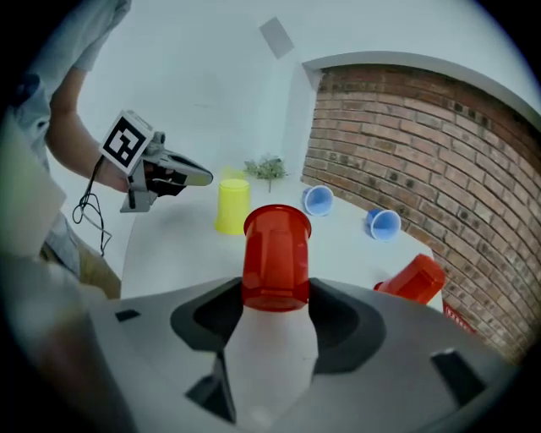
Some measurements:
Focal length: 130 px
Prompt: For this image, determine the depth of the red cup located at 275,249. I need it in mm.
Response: 96mm from the camera.

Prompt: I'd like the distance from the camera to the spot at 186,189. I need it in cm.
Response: Estimated at 34.2cm.

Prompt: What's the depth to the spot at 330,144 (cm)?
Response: Estimated at 61.1cm.

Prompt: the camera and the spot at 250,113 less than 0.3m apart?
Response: no

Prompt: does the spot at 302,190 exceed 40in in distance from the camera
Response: no

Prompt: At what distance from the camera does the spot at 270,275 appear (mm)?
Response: The camera is 87mm from the spot at 270,275.

